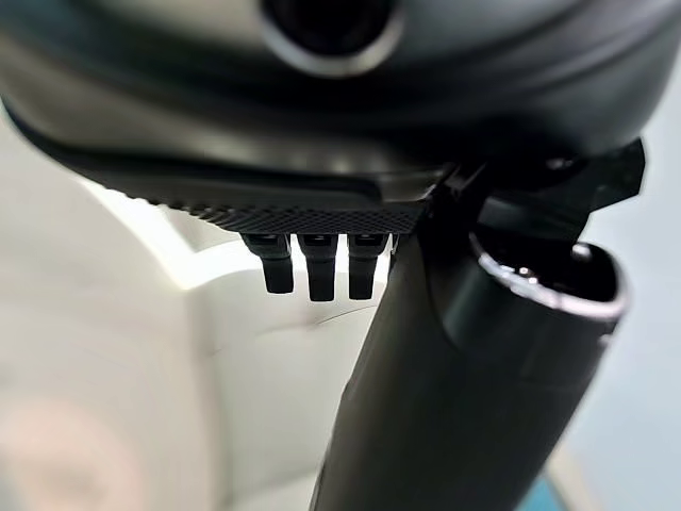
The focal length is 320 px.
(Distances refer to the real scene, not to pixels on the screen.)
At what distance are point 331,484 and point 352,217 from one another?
86 mm

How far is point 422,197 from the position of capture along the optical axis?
0.236 feet

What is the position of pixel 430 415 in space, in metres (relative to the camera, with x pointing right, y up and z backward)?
(0.018, -0.035, -0.076)

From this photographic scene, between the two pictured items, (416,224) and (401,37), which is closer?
(401,37)

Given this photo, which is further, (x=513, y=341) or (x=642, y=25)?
(x=513, y=341)

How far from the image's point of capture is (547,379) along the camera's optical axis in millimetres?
66

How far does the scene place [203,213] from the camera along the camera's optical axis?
7.6cm

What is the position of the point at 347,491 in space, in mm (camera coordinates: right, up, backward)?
(-3, -67, -98)

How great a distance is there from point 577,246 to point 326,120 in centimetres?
6.0

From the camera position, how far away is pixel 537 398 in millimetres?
68

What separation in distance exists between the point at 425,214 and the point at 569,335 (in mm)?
38

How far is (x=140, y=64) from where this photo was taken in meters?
0.04

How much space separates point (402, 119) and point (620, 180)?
0.05m

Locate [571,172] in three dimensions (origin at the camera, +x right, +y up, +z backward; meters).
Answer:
(0.041, 0.018, -0.062)

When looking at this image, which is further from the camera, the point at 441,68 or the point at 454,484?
the point at 454,484

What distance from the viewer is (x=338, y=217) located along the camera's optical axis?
0.08 meters

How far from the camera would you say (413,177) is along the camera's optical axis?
64 mm

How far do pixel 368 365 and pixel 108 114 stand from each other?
0.251 feet

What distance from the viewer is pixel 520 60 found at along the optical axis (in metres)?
0.04

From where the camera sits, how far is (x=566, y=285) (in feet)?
0.22
